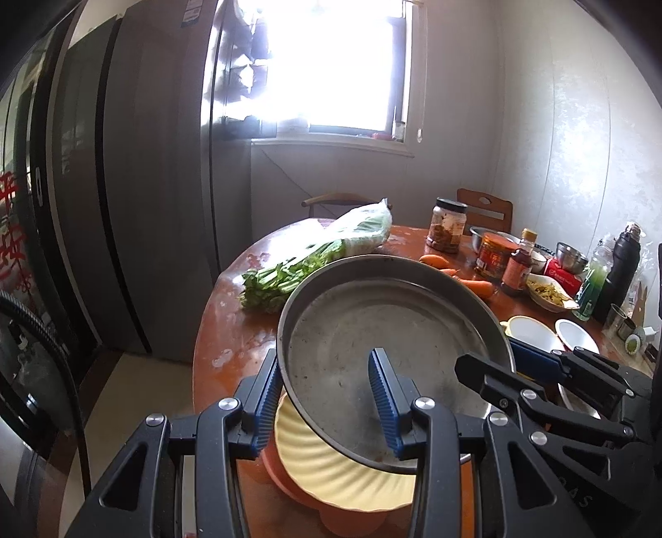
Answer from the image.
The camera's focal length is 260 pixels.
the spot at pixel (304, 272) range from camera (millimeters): 352
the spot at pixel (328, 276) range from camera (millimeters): 159
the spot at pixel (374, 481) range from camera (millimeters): 152
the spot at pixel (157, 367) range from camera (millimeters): 1056
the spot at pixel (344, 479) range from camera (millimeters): 153
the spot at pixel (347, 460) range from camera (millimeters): 170
